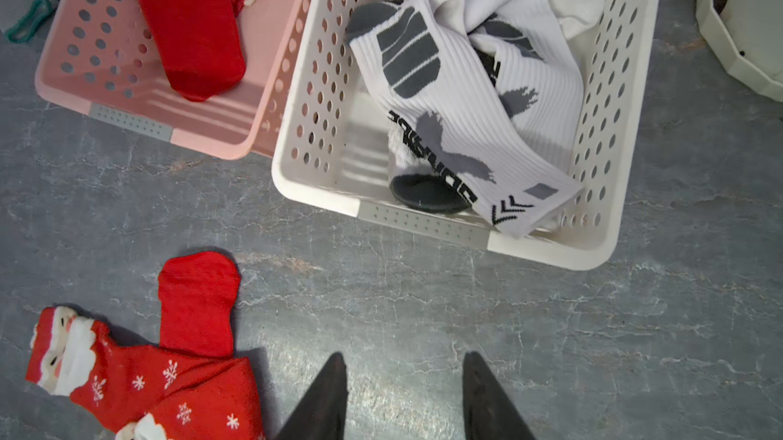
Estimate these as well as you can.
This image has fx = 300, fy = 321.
How far must the fingertips go to be at the red sock at (199, 279)?
=> ~11.0 inches
If the end effector travels 20 inches straight along where it's pointed, does it stop short of the white basket at (332, 146)?
=> no
Tell me whether the white basket at (332, 146) is left or right of the end effector.
=> left
